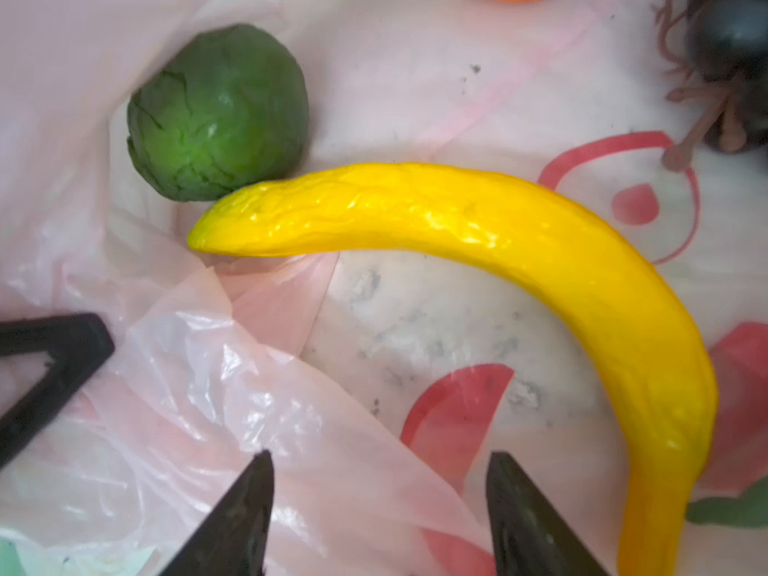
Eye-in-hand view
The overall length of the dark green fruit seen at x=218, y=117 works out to 6.6 centimetres.
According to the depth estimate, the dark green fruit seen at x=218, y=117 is 12.6 centimetres from the camera.
